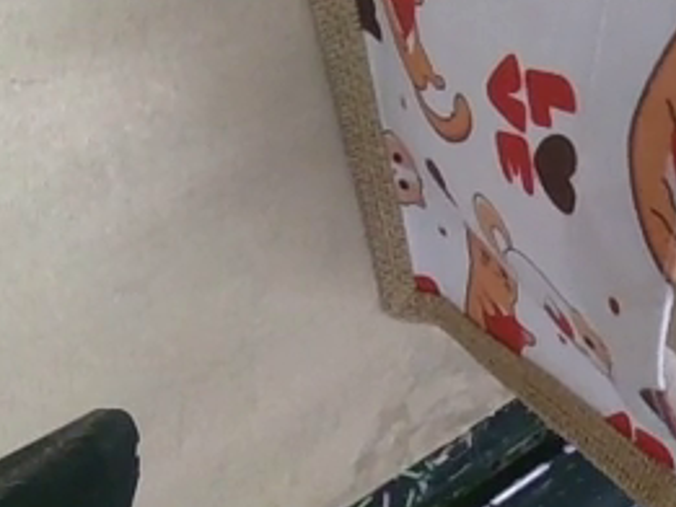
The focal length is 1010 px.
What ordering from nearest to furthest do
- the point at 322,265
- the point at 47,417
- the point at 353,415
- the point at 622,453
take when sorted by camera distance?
the point at 622,453 < the point at 47,417 < the point at 322,265 < the point at 353,415

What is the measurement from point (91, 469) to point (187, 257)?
0.157 metres

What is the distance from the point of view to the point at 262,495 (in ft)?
1.111

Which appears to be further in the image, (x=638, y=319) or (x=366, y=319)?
(x=366, y=319)

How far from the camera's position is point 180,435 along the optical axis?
1.027ft

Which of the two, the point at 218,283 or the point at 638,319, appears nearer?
the point at 638,319

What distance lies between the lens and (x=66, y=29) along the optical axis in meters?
0.250

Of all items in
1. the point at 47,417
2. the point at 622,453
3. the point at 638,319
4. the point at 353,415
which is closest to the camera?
the point at 638,319

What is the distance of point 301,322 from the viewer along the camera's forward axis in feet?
1.043

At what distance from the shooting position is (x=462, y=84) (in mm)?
226

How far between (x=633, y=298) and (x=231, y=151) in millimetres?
130

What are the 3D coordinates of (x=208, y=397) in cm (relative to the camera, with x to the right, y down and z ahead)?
(-3.8, 4.3, 31.2)

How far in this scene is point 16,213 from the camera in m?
0.262

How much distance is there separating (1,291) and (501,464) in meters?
0.208

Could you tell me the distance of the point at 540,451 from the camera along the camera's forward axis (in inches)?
15.75

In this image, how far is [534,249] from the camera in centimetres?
22.9

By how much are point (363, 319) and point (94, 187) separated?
0.329ft

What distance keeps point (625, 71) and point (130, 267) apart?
15.8cm

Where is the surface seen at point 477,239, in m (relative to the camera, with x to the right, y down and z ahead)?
(0.036, -0.004, 0.257)

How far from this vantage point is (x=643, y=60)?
16.4 cm

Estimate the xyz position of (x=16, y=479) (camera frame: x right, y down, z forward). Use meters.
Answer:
(-0.035, 0.025, 0.118)

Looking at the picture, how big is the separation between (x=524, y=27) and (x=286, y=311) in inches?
5.70

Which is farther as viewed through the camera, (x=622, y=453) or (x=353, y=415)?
(x=353, y=415)
